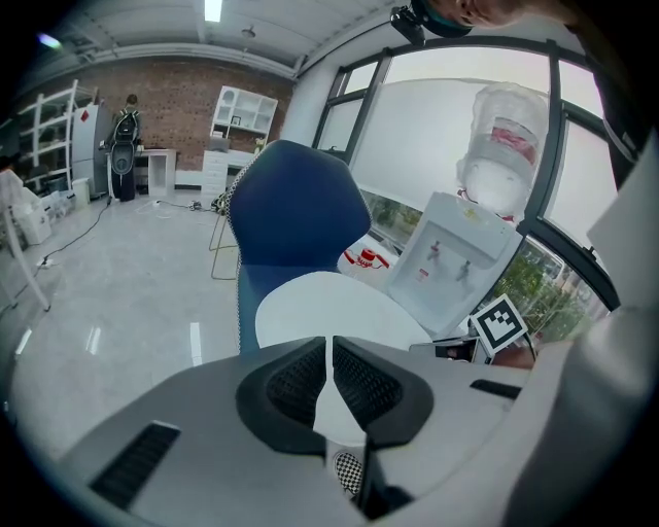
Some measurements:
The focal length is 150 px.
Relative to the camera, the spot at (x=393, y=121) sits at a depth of 1.18 m.
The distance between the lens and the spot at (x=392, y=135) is 1.22 m.
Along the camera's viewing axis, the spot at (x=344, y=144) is 1.73 m out.
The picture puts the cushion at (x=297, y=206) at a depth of 0.43 m.
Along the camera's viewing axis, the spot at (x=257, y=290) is 0.40 m out.
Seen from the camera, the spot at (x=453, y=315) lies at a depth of 0.41 m.
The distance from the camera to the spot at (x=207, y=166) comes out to 1.89 m.
